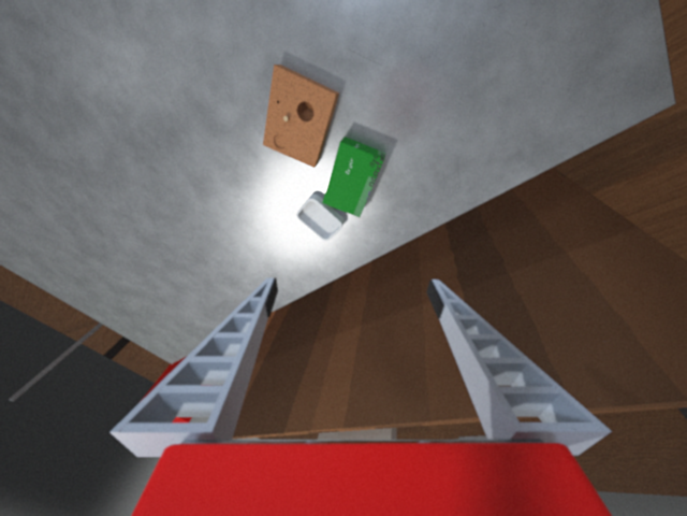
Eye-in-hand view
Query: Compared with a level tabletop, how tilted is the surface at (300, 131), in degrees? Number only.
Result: 0
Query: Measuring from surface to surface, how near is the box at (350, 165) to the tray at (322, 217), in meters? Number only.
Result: 0.013
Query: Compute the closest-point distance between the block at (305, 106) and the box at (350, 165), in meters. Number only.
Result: 0.028
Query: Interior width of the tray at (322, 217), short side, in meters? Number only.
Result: 0.052
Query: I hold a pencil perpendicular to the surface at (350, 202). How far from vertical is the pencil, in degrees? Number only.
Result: 0
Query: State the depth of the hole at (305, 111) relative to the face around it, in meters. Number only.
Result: 0.020
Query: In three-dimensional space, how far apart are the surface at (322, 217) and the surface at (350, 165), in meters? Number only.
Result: 0.135
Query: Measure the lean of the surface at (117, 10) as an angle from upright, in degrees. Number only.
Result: 90
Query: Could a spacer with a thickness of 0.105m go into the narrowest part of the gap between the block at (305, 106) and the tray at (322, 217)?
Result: no
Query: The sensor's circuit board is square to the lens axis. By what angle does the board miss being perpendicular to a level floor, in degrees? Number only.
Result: 50
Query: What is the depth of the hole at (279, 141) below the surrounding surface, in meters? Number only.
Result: 0.003
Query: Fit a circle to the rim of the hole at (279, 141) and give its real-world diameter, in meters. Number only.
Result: 0.022
